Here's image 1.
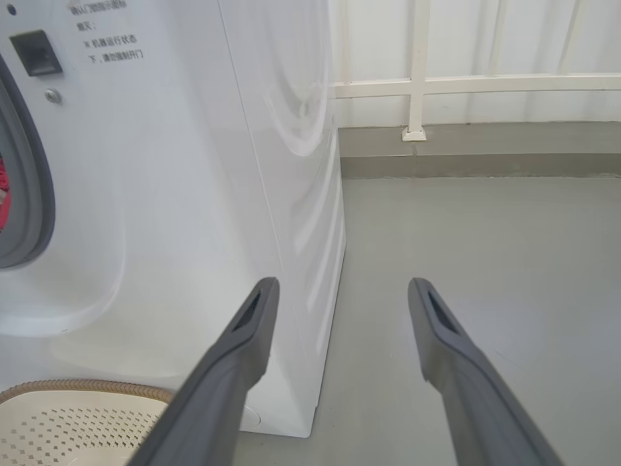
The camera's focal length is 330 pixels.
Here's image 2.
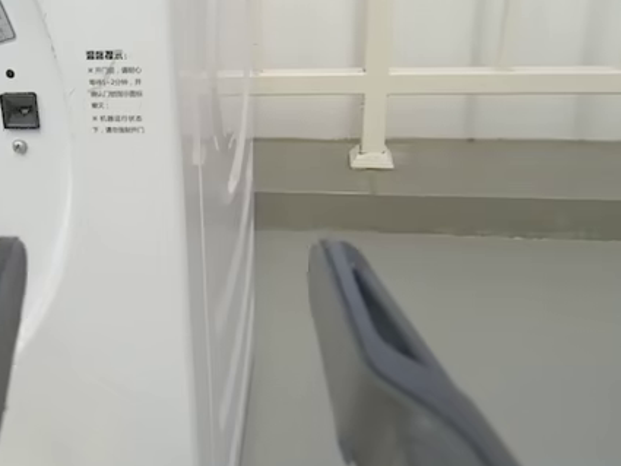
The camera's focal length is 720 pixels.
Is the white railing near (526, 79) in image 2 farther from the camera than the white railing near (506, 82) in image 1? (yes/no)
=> yes
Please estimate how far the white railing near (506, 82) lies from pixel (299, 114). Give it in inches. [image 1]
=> 36.1 inches
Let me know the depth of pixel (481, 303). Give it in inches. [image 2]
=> 44.7 inches
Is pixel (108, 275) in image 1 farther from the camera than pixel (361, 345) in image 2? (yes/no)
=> yes
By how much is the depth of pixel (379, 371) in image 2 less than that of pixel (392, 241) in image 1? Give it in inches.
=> 27.4 inches
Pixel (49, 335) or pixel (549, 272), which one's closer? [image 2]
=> pixel (49, 335)
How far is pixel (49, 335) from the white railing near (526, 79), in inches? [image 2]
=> 43.8 inches
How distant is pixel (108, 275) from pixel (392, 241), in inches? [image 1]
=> 24.3 inches
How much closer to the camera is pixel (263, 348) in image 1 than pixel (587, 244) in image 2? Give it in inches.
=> 48.2 inches
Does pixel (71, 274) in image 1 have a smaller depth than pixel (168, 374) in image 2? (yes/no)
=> yes
